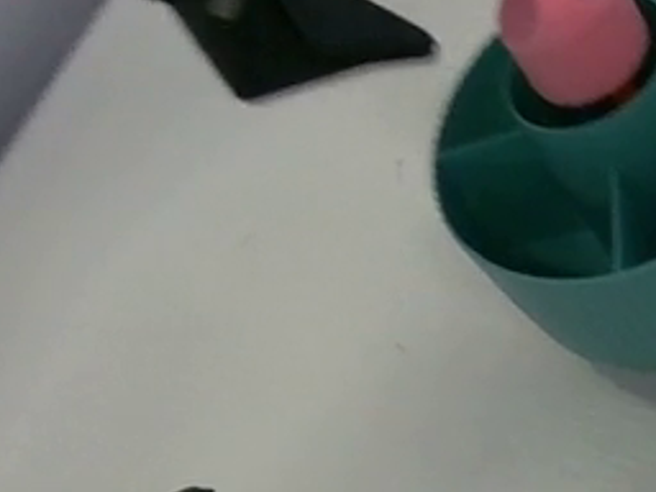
**Question:** What is the depth value of the surface at (352, 83)? Answer in cm.
**Answer:** 60.9 cm

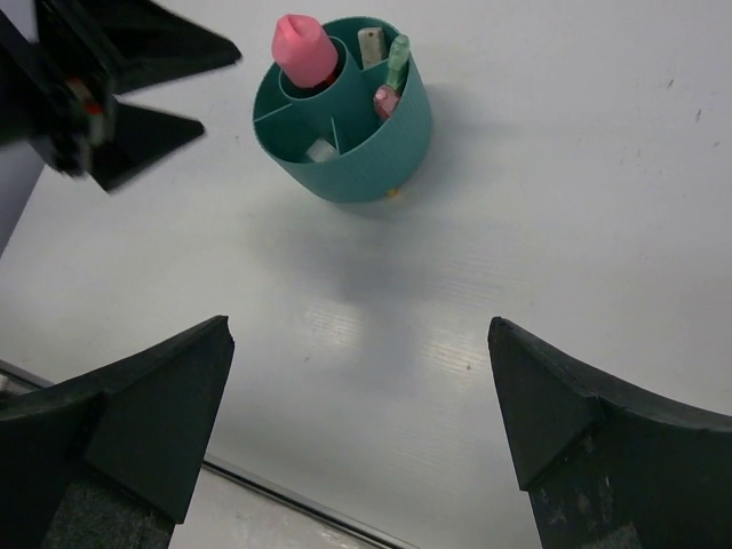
**Question:** What is the depth value of the surface at (109, 316)? Answer in cm.
**Answer:** 52.0 cm

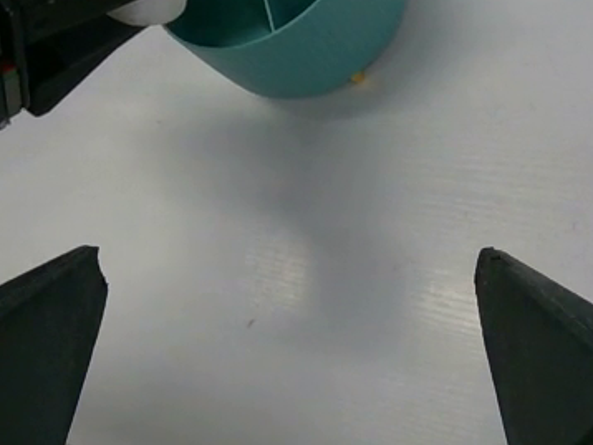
**Question:** What is the depth value of the surface at (472, 98)? Answer in cm.
**Answer:** 38.0 cm

